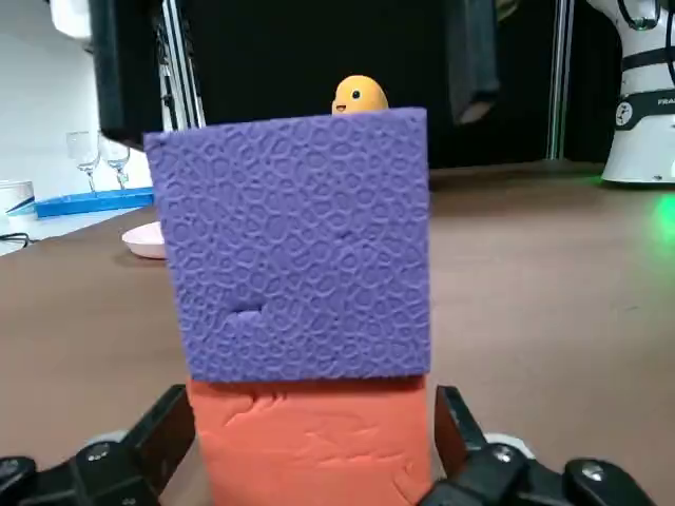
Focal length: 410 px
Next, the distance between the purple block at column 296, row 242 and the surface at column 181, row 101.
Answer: about 1.368 metres
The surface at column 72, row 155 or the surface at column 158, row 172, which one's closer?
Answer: the surface at column 158, row 172
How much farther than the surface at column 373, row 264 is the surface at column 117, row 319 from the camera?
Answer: about 0.211 metres
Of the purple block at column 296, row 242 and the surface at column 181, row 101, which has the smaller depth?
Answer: the purple block at column 296, row 242
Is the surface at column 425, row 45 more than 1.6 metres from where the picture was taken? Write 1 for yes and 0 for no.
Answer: 0
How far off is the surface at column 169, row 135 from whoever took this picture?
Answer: about 0.089 metres
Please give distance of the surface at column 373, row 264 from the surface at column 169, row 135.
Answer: about 0.053 metres
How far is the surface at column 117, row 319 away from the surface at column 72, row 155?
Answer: about 1.034 metres
